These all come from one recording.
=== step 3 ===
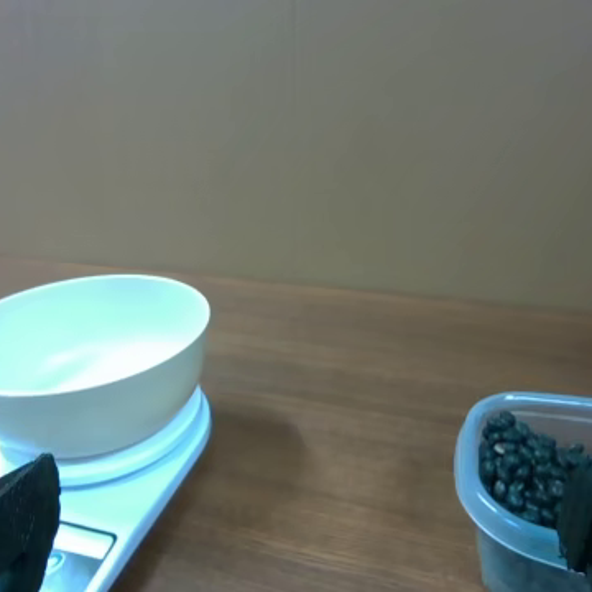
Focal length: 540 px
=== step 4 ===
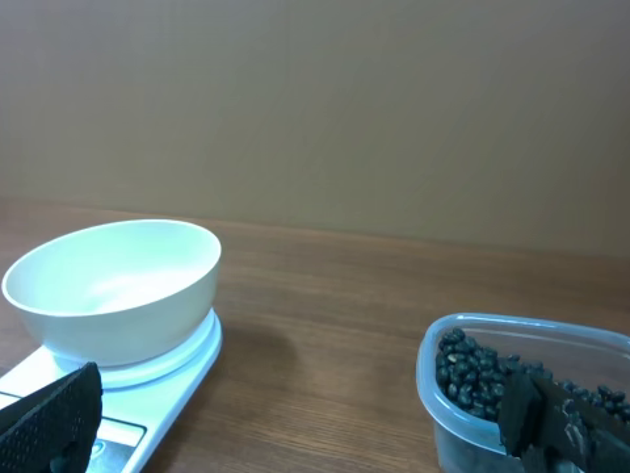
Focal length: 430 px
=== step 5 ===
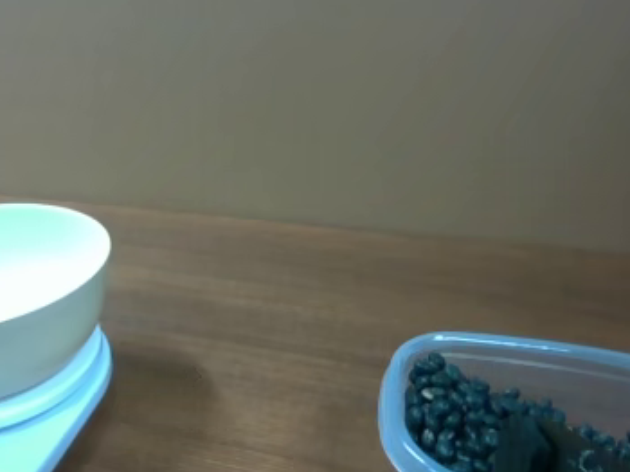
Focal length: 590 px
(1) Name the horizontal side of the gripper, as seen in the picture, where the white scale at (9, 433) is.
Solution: left
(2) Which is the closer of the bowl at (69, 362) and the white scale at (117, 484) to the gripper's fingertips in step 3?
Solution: the white scale
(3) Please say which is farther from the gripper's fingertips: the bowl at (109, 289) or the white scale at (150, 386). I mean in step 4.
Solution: the bowl
